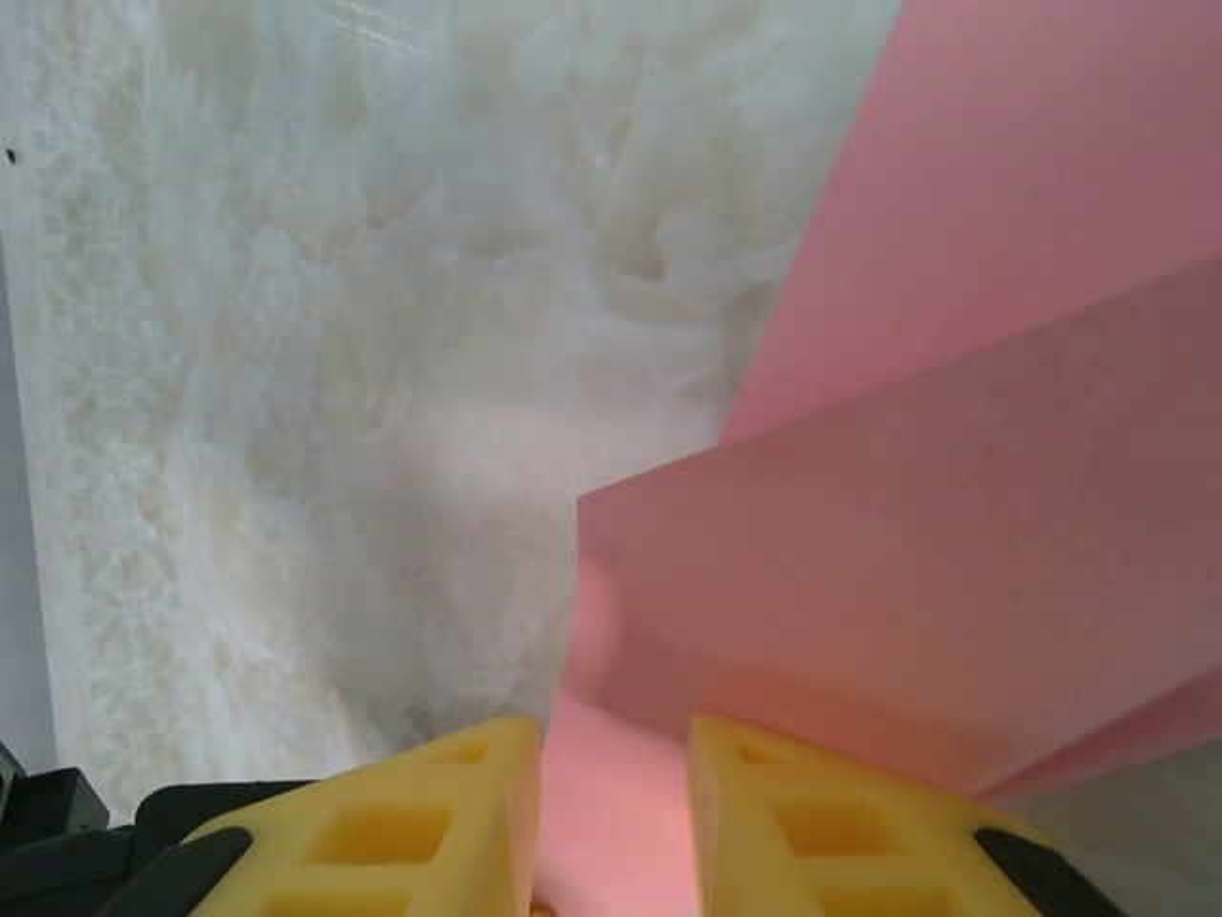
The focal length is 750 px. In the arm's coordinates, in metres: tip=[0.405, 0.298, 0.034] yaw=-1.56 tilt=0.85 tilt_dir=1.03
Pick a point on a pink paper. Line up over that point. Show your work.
Pink paper: at (1028, 170)
Spot straight below the gripper: (710, 708)
Error right in the image ≈ 0.041 m
Error up in the image ≈ 0.066 m
Image right, in the arm's axes = (cos(yaw), sin(yaw)) = (cos(-1.56), sin(-1.56)) = (0.011, -1.000)
Image up, in the arm's axes = (-sin(yaw), cos(yaw)) = (1.000, 0.011)
Move = error right · image right + error up · image up = 0.041 · (0.011, -1.000) + 0.066 · (1.000, 0.011) = (0.066, -0.040) m
Goal = tip + move = (0.405, 0.298) + (0.066, -0.040) = (0.471, 0.258) m
Distance to move = √(0.066² + (-0.040)²) = 0.077 m
Lined up already (within 0.02 m)? 0.077 ≥ 0.02, so no
